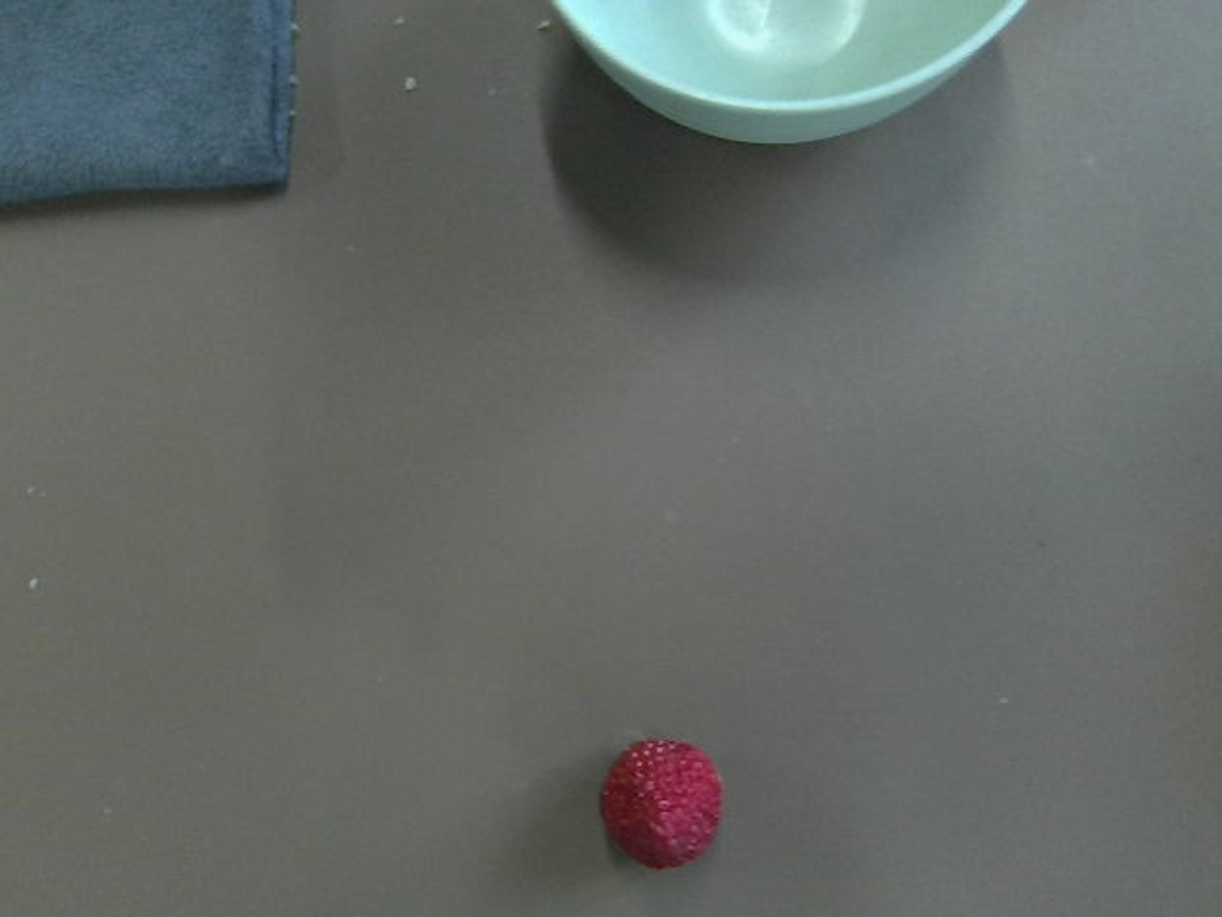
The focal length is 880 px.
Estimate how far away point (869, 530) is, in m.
0.248
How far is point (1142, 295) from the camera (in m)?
0.248
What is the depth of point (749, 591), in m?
0.250
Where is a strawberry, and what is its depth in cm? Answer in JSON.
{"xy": [663, 803], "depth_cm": 22.6}
